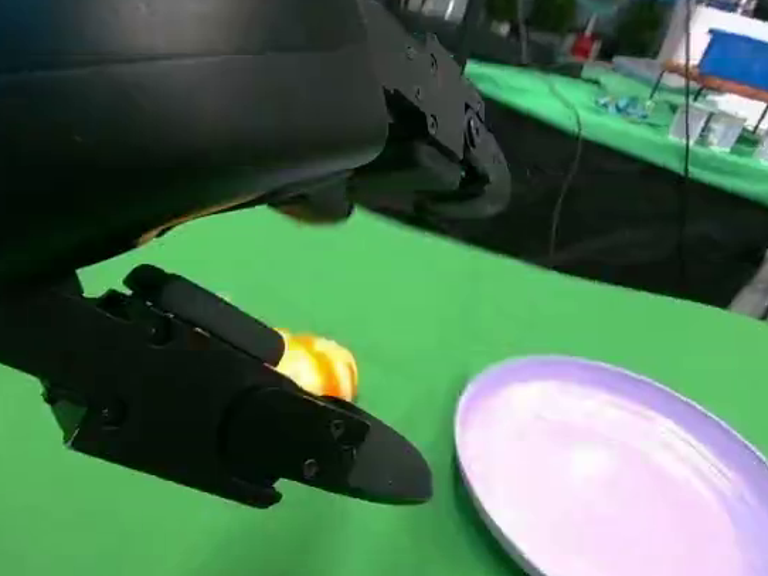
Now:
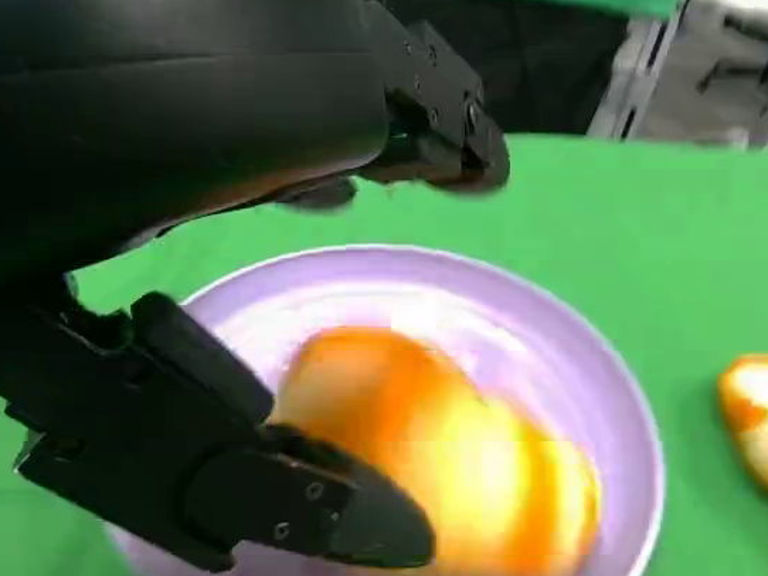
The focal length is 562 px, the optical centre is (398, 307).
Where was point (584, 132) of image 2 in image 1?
[727, 305]
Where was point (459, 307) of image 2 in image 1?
[658, 425]
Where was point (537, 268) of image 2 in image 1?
[710, 413]
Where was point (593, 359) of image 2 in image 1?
[765, 488]
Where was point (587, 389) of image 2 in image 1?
[758, 509]
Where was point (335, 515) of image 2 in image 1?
moved
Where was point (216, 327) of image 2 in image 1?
[493, 392]
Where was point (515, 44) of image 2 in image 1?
[678, 217]
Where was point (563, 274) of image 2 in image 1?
[731, 422]
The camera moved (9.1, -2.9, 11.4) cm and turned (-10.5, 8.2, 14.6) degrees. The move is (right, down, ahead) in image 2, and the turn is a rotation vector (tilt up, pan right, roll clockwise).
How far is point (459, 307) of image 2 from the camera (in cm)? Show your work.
Match in image 1: (658, 425)
Lens distortion: small
With the camera's turn undone = (658, 425) rotated by (10.5, -8.2, -14.6) degrees = (571, 263)
Shift in x = 571 - 459 = 112 px
Pixels from centre = 571 - 398 = 173 px
Depth = (focal length * move right - pixels from centre * move ahead) / shift = (562 * 9.1 - 173 * 11.4) / 112 = (5114.2 - 1972.2) / 112 = 3142 / 112 = 28.1 cm
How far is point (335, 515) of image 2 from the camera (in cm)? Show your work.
Match in image 1: it moved, so can't triangulate
Estimated depth: about 10.5 cm
